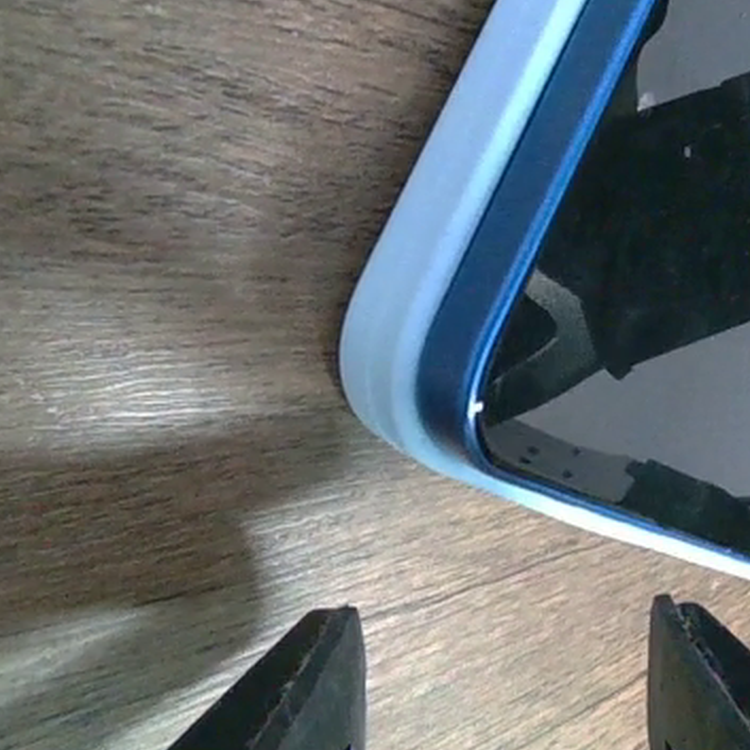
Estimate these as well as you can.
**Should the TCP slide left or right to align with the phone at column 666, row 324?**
Right

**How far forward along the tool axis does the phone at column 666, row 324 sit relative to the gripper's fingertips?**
0.027 metres

